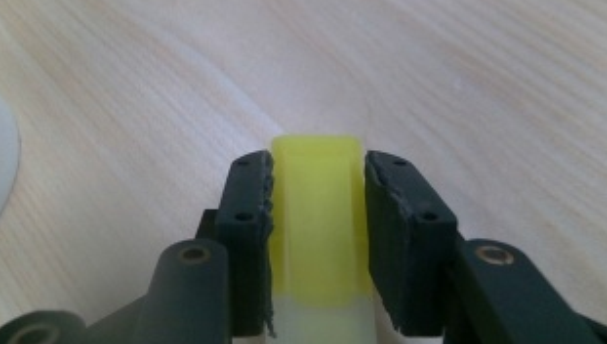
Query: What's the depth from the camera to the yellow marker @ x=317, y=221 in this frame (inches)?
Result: Around 3.6 inches
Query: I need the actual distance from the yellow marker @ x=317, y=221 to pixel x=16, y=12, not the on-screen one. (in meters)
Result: Around 0.143 meters
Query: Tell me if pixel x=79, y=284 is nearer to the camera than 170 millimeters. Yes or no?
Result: Yes
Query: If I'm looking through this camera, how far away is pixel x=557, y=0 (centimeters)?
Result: Around 14.7 centimeters
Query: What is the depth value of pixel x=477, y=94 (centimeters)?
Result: Around 13.2 centimeters
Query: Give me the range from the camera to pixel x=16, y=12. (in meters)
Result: Around 0.149 meters
